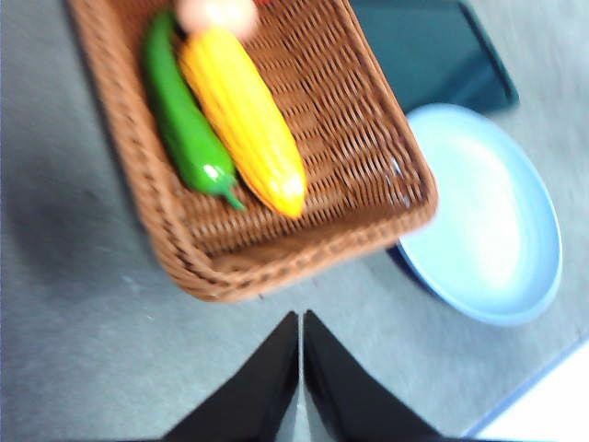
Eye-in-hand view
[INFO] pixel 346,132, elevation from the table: 0.030 metres
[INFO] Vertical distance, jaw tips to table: 0.162 metres
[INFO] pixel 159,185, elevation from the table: 0.068 metres
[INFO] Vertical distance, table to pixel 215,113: 0.045 metres
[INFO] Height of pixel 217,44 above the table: 0.056 metres
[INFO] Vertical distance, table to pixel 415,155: 0.065 metres
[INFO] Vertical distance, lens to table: 0.276 metres
